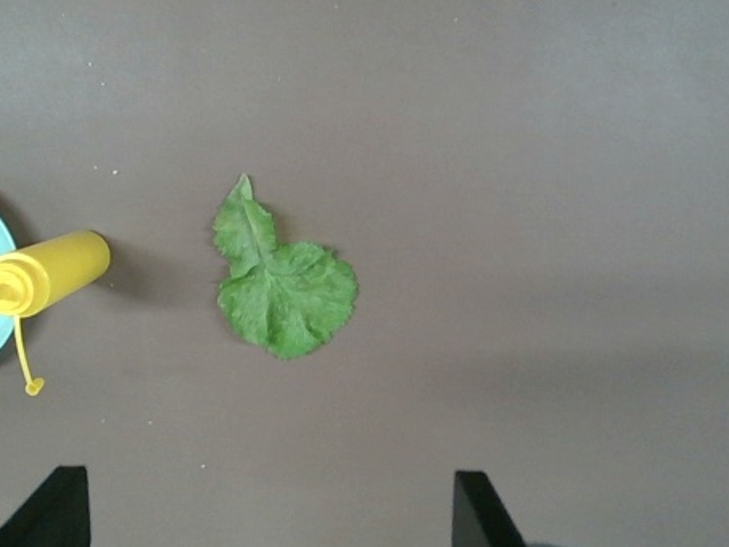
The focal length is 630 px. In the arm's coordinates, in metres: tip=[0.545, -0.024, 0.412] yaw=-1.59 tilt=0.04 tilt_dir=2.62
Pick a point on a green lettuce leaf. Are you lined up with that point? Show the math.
Green lettuce leaf: at (287, 296)
Going straight down, the gripper lands at: (310, 257)
Offset right in the image ≈ -0.021 m
Offset up in the image ≈ -0.036 m
Image right, in the arm's axes = (cos(yaw), sin(yaw)) = (cos(-1.59), sin(-1.59)) = (-0.019, -1.000)
Image up, in the arm's axes = (-sin(yaw), cos(yaw)) = (1.000, -0.019)
Move = offset right · image right + offset up · image up = -0.021 · (-0.019, -1.000) + (-0.036) · (1.000, -0.019) = (-0.036, 0.022) m
Goal = tip + move = (0.545, -0.024) + (-0.036, 0.022) = (0.509, -0.002) m
Distance to move = √((-0.036)² + 0.022²) = 0.042 m
Lined up (within 0.02 m)? 0.042 ≥ 0.02, so no
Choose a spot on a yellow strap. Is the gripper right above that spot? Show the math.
Yellow strap: at (32, 385)
Going straight down, the gripper lands at: (310, 257)
Offset right in the image ≈ -0.209 m
Offset up in the image ≈ -0.080 m
Image right, in the arm's axes = (cos(yaw), sin(yaw)) = (cos(-1.59), sin(-1.59)) = (-0.019, -1.000)
Image up, in the arm's axes = (-sin(yaw), cos(yaw)) = (1.000, -0.019)
Move = offset right · image right + offset up · image up = -0.209 · (-0.019, -1.000) + (-0.080) · (1.000, -0.019) = (-0.076, 0.211) m
Goal = tip + move = (0.545, -0.024) + (-0.076, 0.211) = (0.469, 0.187) m
Distance to move = √((-0.076)² + 0.211²) = 0.224 m
Lined up (within 0.02 m)? 0.224 ≥ 0.02, so no
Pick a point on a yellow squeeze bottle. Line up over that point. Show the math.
Yellow squeeze bottle: at (26, 280)
Going straight down, the gripper lands at: (310, 257)
Offset right in the image ≈ -0.191 m
Offset up in the image ≈ 0.006 m, after correcting for the viewing angle (in raw pixels, the point is below the landing spot)
Image right, in the arm's axes = (cos(yaw), sin(yaw)) = (cos(-1.59), sin(-1.59)) = (-0.019, -1.000)
Image up, in the arm's axes = (-sin(yaw), cos(yaw)) = (1.000, -0.019)
Move = offset right · image right + offset up · image up = -0.191 · (-0.019, -1.000) + 0.006 · (1.000, -0.019) = (0.010, 0.191) m
Goal = tip + move = (0.545, -0.024) + (0.010, 0.191) = (0.555, 0.167) m
Distance to move = √(0.010² + 0.191²) = 0.191 m
Lined up already (within 0.02 m)? 0.191 ≥ 0.02, so no
